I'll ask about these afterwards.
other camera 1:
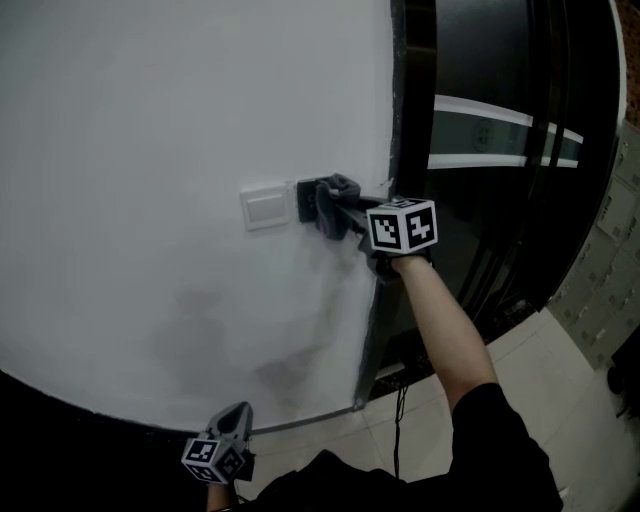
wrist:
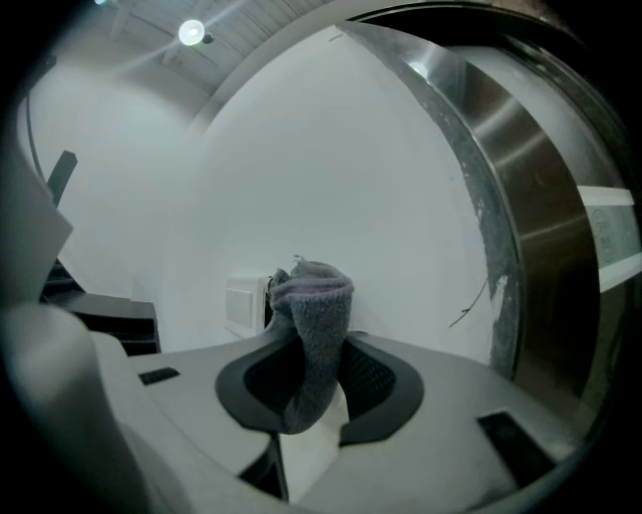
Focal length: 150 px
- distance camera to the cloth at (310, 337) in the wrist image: 8.0 centimetres
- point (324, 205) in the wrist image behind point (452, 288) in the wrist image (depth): 5.4 centimetres
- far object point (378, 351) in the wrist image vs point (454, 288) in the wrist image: Point (454, 288) in the wrist image
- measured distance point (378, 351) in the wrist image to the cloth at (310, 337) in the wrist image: 3.8 centimetres
